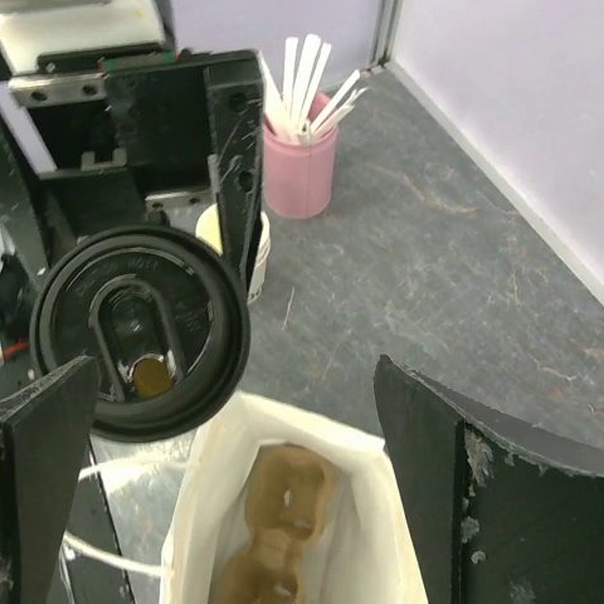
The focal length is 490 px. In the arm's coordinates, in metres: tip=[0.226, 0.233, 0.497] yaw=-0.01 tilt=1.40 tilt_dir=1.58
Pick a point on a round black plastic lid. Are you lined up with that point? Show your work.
Round black plastic lid: at (141, 298)
Spot straight below the gripper: (263, 529)
Error right in the picture ≈ -0.038 m
Error up in the picture ≈ 0.040 m
Picture right, in the arm's axes = (cos(yaw), sin(yaw)) = (cos(-0.01), sin(-0.01)) = (1.000, -0.010)
Picture up, in the arm's axes = (-sin(yaw), cos(yaw)) = (0.010, 1.000)
Move = error right × picture right + error up × picture up = -0.038 × (1.000, -0.010) + 0.040 × (0.010, 1.000) = (-0.038, 0.040) m
Goal = tip + move = (0.226, 0.233) + (-0.038, 0.040) = (0.188, 0.273) m
Length of the move = √((-0.038)² + 0.040²) = 0.055 m
Lined up (within 0.02 m)? 0.055 ≥ 0.02, so no
